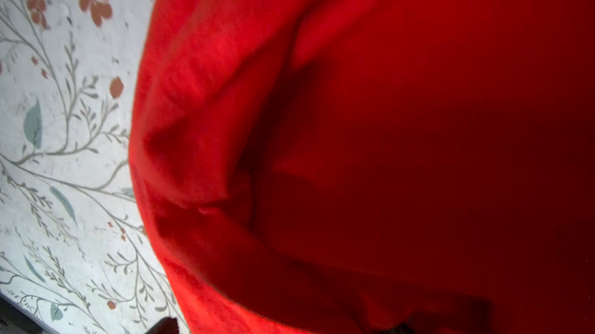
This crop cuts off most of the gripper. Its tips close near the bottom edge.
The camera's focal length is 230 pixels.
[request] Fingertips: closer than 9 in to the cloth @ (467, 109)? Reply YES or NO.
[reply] YES
